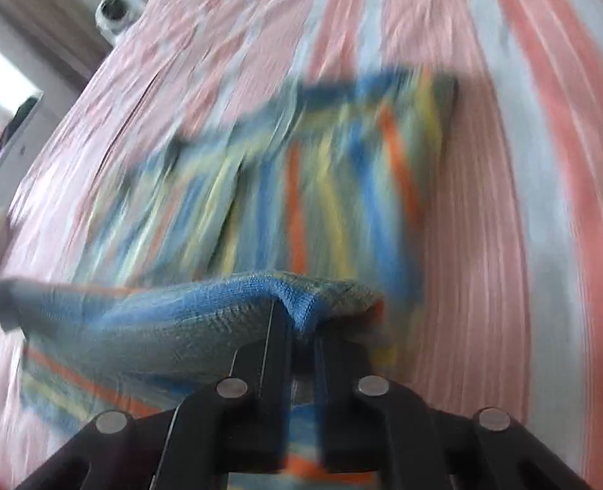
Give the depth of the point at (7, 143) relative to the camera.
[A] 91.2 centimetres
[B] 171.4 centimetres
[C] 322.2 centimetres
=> B
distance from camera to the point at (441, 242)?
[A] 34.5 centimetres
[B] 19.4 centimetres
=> B
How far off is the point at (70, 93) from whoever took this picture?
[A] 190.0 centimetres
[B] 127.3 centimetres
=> A
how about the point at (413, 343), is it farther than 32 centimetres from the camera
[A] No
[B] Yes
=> A
